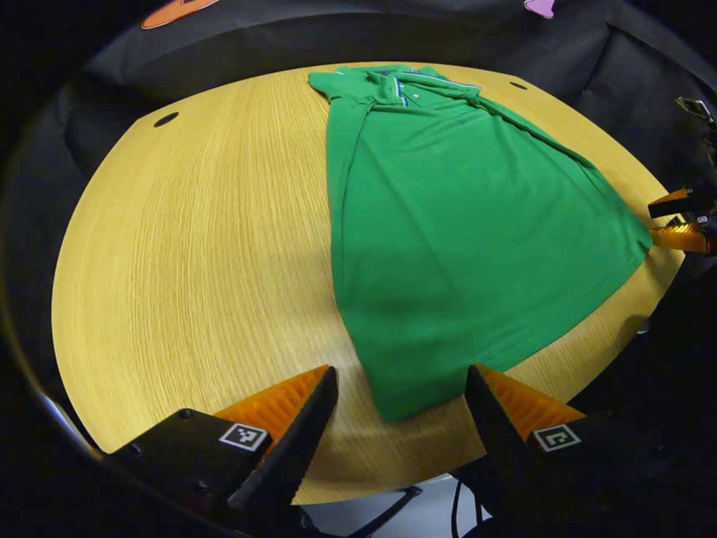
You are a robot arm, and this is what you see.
(1) Which object, point x=232, y=393 or the green polo shirt at x=457, y=229, has more distance to the camera?
Solution: green polo shirt at x=457, y=229
(2) What's the depth to the round wooden table at x=190, y=279, in centimeters? Digits only.
Solution: 16.9
(3) Tell me the distance from the camera to point x=381, y=210. Use centimeters. Digits only.
Solution: 19.5
(4) How far is point x=590, y=145 beyond point x=390, y=352 as seen from the camera, in centimeters? Digits only.
Solution: 14.6
(5) From this vantage point, how far off is point x=398, y=289, in centimeters? Digits only.
Solution: 16.4
(6) What's the distance from my viewpoint to point x=400, y=426, in centimeters? Digits only.
Solution: 12.4
(7) Point x=389, y=454: more than 20 centimeters from the lens or not?
Solution: no
